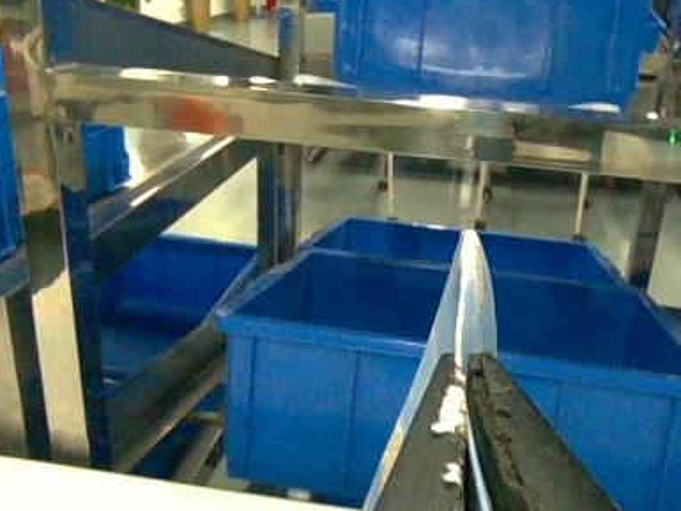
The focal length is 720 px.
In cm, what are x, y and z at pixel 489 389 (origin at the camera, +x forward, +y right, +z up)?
(8.7, 1.8, -1.7)

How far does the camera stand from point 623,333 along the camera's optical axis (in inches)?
35.21

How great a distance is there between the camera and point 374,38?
77.1 cm

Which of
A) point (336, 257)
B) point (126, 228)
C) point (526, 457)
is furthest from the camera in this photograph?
point (336, 257)

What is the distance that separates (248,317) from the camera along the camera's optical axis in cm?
69.7

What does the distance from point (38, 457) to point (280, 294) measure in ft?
0.990

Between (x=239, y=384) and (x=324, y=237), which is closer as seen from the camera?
(x=239, y=384)

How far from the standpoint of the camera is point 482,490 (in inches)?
3.31

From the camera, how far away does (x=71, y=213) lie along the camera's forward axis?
23.58 inches

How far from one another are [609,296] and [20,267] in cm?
69.4

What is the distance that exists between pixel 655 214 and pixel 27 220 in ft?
3.210

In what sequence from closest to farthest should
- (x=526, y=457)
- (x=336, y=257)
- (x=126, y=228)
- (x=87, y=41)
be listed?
1. (x=526, y=457)
2. (x=87, y=41)
3. (x=126, y=228)
4. (x=336, y=257)

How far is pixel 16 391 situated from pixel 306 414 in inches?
10.27

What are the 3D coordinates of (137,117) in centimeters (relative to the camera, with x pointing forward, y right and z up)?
(54.4, -15.2, 10.4)

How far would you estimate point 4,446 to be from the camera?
2.303 ft

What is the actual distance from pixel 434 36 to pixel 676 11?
1.788 ft

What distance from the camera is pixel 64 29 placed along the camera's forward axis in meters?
0.552

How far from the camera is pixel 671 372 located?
0.704 meters

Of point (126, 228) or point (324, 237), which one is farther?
point (324, 237)

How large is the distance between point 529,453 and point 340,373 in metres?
0.603

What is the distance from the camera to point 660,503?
640mm

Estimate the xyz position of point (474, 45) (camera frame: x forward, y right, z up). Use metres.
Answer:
(0.743, 0.144, 0.225)
